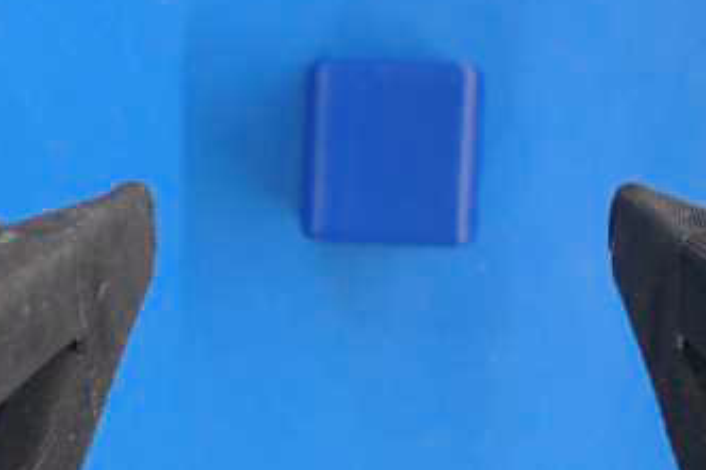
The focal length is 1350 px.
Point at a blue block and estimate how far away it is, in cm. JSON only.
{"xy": [394, 126], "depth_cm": 28.4}
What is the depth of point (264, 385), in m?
0.326
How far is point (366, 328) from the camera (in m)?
0.327
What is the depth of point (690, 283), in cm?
13.3
